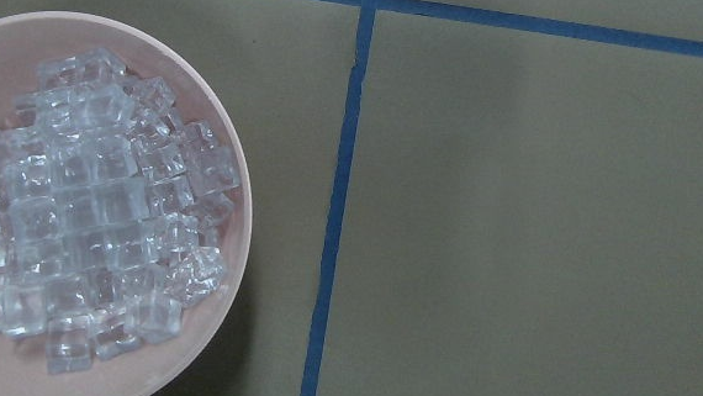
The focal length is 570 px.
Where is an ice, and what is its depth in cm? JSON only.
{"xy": [68, 350], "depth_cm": 31.7}
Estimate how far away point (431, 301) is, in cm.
36.8
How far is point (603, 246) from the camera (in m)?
0.37
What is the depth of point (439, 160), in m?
0.37
